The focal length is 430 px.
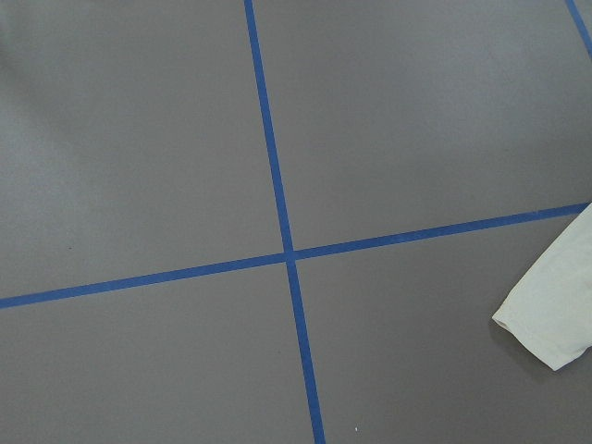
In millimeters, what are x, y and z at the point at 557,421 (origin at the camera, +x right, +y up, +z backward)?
(245, -185, -402)

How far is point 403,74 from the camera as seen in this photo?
507 mm

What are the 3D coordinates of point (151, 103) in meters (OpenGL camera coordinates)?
(-0.168, 0.141, -0.498)

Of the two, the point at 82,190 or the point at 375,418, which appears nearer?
the point at 375,418

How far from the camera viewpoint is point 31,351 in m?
0.421

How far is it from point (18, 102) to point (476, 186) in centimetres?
53.1

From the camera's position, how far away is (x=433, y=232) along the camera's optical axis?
0.454 m

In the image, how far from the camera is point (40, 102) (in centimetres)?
49.9

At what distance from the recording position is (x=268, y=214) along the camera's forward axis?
0.460 meters

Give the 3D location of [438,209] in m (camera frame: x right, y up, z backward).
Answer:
(0.152, 0.016, -0.461)

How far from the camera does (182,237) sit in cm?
45.3

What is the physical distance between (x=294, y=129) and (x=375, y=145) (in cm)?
9.2

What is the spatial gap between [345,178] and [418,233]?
98mm

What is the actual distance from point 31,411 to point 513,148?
56.4 centimetres

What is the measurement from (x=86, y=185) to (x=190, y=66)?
7.21 inches

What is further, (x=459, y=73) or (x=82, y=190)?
(x=459, y=73)

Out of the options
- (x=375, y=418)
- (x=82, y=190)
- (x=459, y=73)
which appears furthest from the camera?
(x=459, y=73)

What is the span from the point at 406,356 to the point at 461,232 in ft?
0.465

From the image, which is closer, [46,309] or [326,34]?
[46,309]

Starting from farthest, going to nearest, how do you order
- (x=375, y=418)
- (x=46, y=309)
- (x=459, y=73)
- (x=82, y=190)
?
1. (x=459, y=73)
2. (x=82, y=190)
3. (x=46, y=309)
4. (x=375, y=418)

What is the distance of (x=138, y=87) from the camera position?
50.4cm

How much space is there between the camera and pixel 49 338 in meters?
0.425

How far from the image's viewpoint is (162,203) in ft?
1.521
